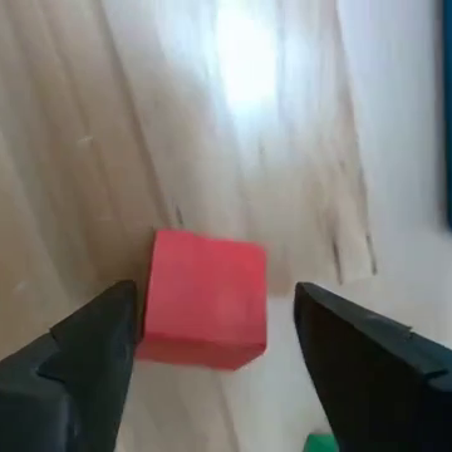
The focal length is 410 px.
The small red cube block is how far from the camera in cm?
That's 9.9 cm.
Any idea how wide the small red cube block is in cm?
3.0 cm wide.
